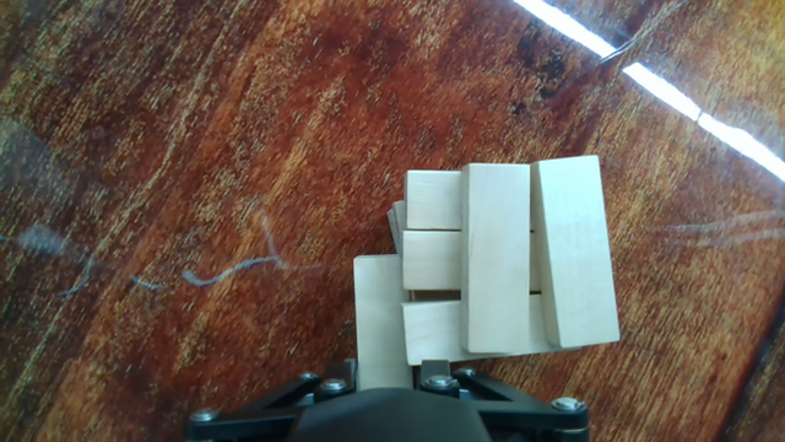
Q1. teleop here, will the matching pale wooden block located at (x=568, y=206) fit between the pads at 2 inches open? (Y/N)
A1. Y

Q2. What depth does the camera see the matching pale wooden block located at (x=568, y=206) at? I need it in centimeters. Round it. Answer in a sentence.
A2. The z-distance from the camera to the matching pale wooden block located at (x=568, y=206) is 22 centimeters.

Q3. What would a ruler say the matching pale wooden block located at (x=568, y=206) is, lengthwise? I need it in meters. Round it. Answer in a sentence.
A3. The estimated length of the matching pale wooden block located at (x=568, y=206) is 0.07 meters.

